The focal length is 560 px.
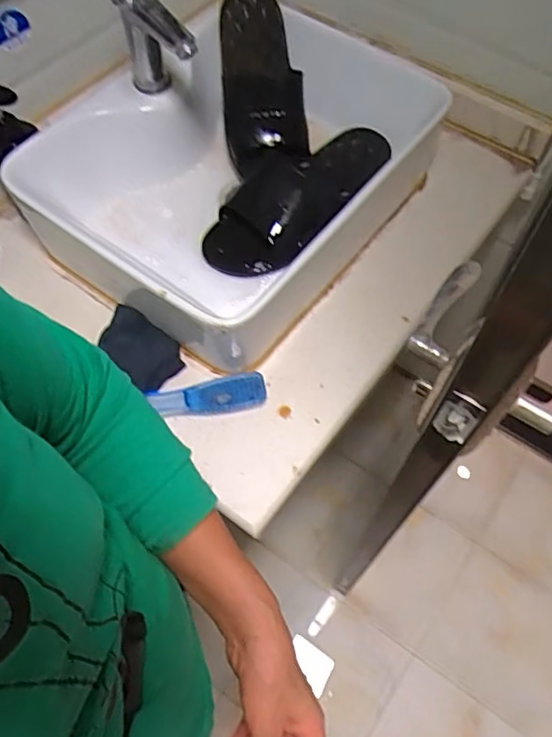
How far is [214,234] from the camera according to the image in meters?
0.734

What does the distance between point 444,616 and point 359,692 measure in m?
0.250

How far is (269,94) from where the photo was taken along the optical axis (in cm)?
72.0

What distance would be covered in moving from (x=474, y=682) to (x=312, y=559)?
439mm

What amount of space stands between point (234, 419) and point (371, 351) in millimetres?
191

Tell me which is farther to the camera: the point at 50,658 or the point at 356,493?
the point at 356,493

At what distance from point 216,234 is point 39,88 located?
272 mm

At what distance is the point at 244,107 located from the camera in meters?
0.738

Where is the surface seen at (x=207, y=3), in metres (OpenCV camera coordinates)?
(-0.089, -0.481, 0.781)

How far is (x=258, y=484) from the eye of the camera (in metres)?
0.622

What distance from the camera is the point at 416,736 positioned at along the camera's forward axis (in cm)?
113.4

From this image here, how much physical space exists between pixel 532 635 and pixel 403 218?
39.03 inches

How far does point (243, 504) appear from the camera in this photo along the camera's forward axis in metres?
0.602

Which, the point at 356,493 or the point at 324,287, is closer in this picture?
the point at 324,287

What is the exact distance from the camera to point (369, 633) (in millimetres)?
1222

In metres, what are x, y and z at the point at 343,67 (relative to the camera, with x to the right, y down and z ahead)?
(0.089, -0.392, 0.755)

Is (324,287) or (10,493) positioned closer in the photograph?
(10,493)

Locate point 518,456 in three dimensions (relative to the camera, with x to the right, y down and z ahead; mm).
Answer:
(630, 231, 1422)

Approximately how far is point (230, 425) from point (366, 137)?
445 millimetres

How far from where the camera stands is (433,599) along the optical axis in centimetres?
125.1

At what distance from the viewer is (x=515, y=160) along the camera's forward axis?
847 mm

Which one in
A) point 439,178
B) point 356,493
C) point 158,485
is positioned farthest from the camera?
point 356,493

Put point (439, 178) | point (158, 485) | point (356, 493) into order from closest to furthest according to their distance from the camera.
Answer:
point (158, 485) → point (439, 178) → point (356, 493)
